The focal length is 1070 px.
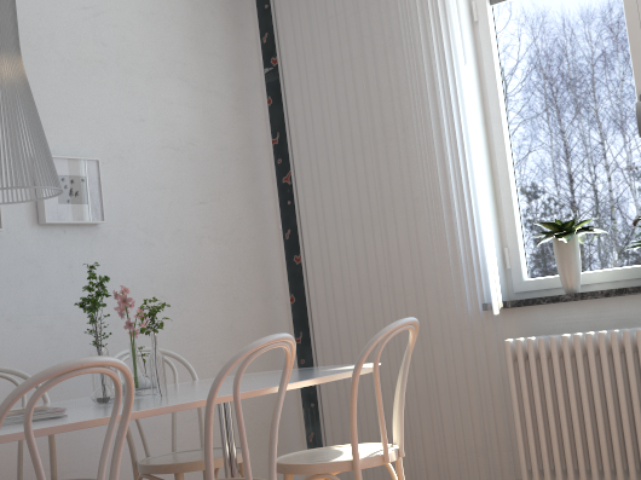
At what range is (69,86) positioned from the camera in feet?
14.4

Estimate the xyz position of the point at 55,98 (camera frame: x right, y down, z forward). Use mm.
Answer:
(-1085, -578, 4333)

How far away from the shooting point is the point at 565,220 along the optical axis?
471 cm

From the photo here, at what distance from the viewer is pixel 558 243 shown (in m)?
4.45

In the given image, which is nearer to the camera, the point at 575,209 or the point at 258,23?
the point at 575,209

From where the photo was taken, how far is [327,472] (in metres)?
3.22

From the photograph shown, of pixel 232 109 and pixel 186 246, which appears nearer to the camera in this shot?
pixel 186 246

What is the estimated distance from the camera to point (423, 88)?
15.6ft

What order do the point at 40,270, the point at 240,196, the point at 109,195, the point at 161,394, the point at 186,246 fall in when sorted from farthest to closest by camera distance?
1. the point at 240,196
2. the point at 186,246
3. the point at 109,195
4. the point at 40,270
5. the point at 161,394

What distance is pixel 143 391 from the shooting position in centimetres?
328

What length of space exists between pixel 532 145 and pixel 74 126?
1998 millimetres

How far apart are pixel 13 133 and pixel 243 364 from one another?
865 mm

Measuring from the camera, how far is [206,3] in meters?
5.16

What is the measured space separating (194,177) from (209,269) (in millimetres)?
430

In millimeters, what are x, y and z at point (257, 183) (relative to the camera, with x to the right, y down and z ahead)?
(-314, -280, 5276)

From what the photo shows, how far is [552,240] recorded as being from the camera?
475 cm

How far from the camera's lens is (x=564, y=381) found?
14.0ft

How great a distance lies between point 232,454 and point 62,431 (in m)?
1.12

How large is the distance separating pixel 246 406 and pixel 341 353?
1.67ft

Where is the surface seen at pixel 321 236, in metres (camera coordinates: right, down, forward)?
(0.00, -0.02, 5.09)

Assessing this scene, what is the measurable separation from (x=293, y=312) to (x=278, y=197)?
579mm

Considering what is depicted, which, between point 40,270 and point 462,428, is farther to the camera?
point 462,428

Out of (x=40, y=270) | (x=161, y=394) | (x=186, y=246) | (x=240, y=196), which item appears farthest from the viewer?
(x=240, y=196)
